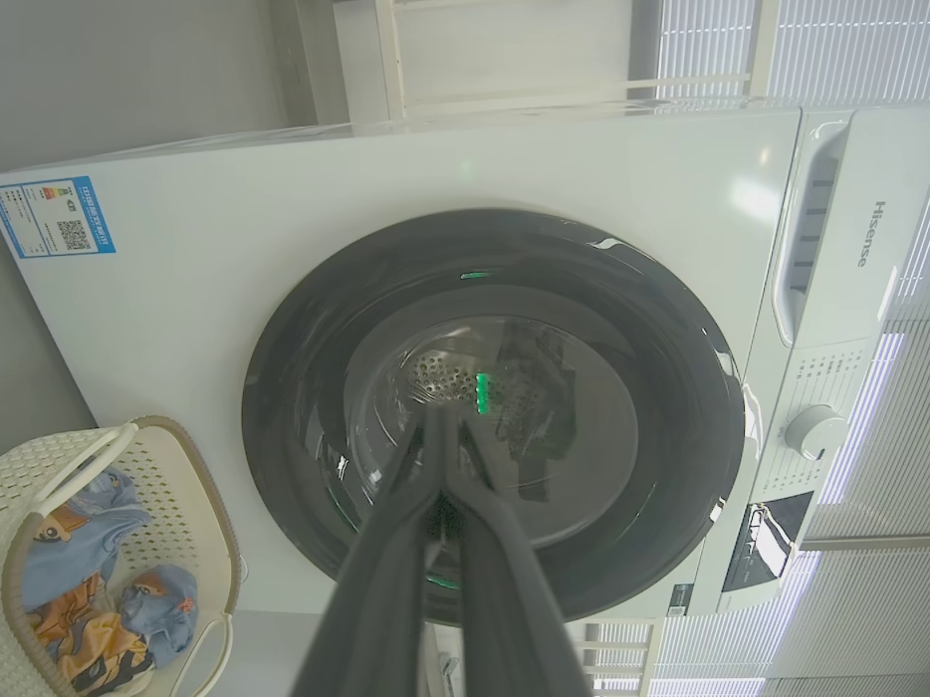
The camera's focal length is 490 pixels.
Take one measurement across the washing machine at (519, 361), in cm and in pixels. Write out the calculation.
Actual size ≈ 81.2 cm
Edges: (68, 368), (870, 357)
Size in pixels = √((870 - 68)² + (368 - 357)²) = 802 px
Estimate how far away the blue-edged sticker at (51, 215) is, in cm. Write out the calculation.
Actual size ≈ 6.6 cm
Edges: (47, 182), (56, 255)
Size in pixels = √((56 - 47)² + (255 - 182)²) = 74 px
Depth = focal length · actual size / size in pixels = 490 · 6.6 / 74 = 43.7 cm
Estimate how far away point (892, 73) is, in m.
1.228
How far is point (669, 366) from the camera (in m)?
0.428
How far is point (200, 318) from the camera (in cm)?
46.8
